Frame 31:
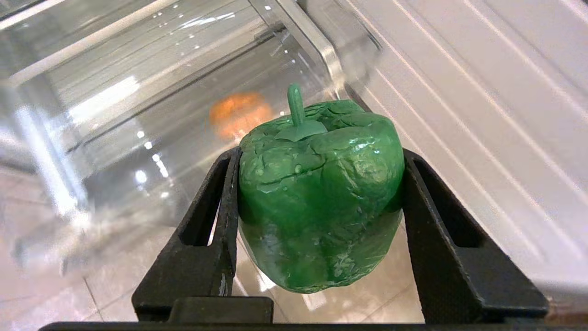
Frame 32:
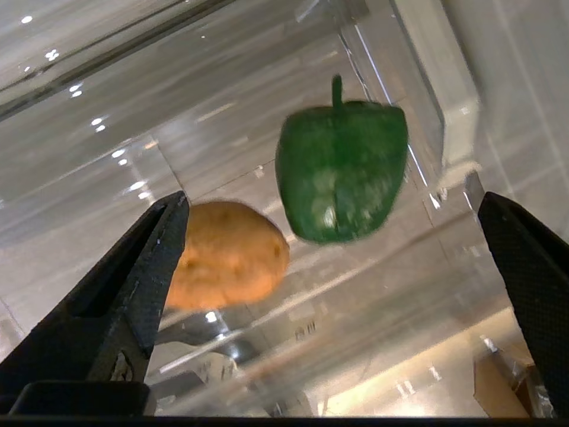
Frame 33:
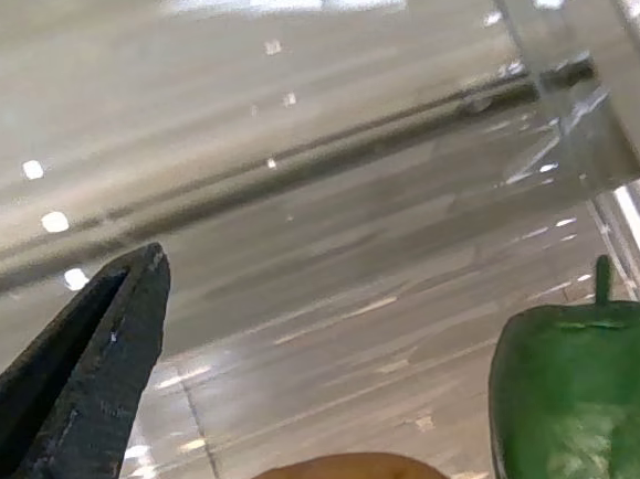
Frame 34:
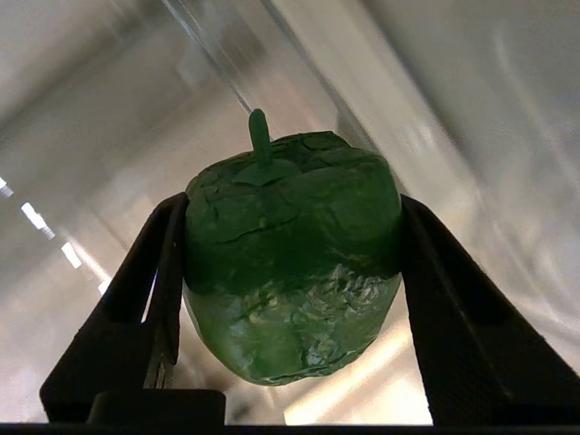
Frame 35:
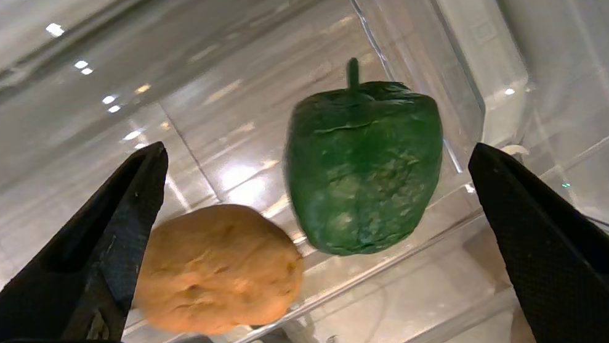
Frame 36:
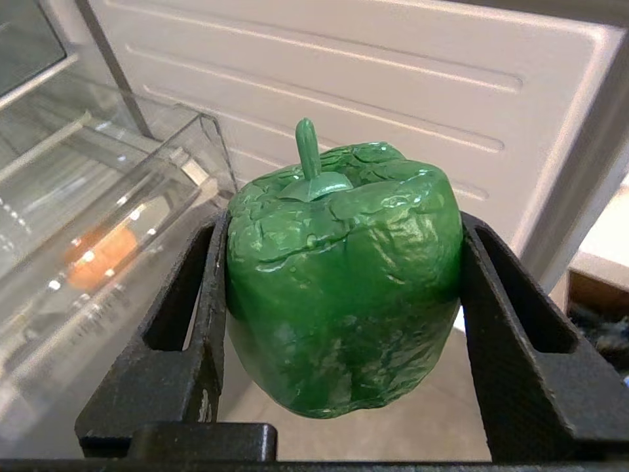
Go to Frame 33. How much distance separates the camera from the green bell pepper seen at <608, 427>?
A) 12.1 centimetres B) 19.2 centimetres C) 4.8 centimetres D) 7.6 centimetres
B
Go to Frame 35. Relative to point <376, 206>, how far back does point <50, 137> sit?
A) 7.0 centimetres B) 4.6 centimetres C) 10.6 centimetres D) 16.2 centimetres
C
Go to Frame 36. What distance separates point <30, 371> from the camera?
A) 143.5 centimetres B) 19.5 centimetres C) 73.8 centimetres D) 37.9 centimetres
D
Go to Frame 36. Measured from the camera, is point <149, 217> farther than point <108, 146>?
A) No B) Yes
A
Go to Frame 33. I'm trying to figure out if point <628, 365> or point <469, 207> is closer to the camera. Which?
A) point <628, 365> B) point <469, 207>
A
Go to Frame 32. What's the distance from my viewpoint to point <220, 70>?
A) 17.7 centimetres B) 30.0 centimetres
B
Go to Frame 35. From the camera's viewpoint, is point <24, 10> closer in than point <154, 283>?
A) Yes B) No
B
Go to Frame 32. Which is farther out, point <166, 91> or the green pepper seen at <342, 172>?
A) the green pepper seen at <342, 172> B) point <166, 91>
B
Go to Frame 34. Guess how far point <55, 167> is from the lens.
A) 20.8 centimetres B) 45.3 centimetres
A
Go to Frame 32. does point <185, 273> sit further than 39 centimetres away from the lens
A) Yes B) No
B
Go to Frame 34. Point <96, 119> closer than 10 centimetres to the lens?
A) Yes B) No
B
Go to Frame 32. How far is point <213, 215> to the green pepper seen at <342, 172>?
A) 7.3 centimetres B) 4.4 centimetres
A
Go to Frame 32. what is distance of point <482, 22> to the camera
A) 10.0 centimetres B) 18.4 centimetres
B
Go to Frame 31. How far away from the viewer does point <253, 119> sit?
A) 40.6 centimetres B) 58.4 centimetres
A
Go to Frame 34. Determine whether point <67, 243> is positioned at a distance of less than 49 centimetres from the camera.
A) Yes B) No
A
